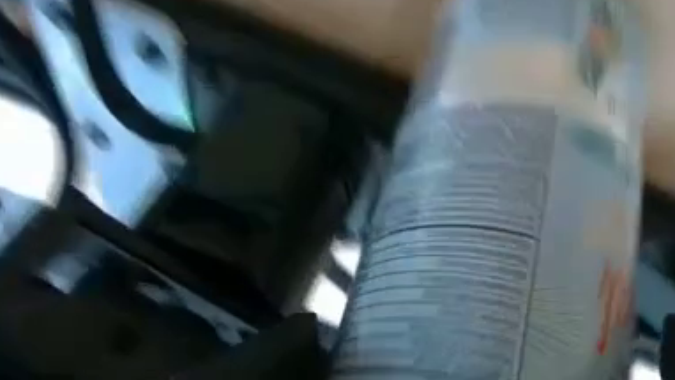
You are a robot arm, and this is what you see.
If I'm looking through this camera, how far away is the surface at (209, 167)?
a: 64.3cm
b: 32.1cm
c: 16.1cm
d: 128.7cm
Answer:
c
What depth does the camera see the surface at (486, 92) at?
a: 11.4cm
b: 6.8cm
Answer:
a
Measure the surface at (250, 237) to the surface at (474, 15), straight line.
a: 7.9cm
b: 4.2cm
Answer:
a
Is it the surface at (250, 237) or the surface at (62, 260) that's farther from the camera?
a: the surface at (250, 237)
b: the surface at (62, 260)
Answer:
a
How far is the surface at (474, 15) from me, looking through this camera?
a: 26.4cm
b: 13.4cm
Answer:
b
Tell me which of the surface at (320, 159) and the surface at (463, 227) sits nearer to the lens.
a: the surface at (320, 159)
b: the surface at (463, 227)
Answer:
b
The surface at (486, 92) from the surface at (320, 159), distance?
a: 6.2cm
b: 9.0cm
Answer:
a
